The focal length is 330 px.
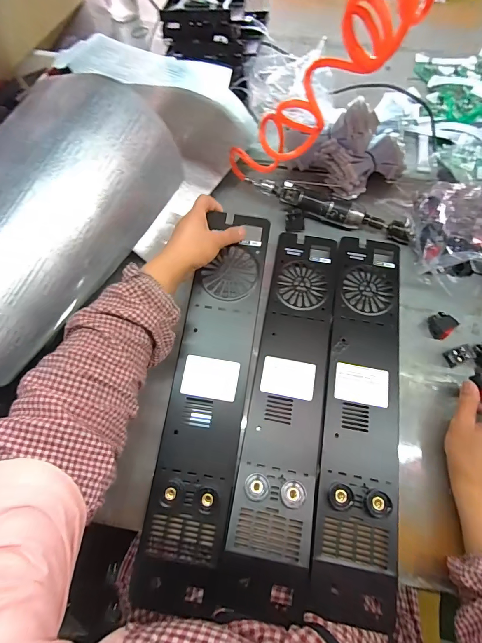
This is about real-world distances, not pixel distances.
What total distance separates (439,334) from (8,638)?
53.9cm

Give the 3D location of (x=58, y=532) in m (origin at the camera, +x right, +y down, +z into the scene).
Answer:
(-0.130, 0.150, 0.235)

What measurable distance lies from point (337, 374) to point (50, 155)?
447mm

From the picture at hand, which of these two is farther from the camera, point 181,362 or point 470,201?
point 470,201

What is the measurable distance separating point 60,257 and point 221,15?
21.23 inches

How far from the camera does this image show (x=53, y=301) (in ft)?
1.292

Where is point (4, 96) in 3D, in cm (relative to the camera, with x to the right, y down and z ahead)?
(-37.4, -35.6, 52.3)

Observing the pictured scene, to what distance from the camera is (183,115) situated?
1.844ft

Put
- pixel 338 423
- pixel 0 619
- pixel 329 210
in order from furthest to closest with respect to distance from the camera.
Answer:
pixel 329 210
pixel 338 423
pixel 0 619

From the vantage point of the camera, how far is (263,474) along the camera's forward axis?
40.9cm

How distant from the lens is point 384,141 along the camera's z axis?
56.9 cm

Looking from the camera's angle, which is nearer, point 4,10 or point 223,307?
point 223,307

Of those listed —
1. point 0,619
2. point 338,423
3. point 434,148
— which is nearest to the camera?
point 0,619

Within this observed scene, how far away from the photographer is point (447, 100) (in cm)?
65.5

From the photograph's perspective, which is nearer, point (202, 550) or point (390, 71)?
point (202, 550)

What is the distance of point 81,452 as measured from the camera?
0.287 meters

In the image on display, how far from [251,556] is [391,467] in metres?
0.200

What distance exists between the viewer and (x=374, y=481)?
1.334 feet

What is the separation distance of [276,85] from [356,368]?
492mm

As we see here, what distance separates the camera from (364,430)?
43.3cm

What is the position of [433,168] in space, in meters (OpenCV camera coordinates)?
(0.354, -0.282, 0.608)

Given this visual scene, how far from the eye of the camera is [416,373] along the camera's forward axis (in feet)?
1.545

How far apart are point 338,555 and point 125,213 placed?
495 mm
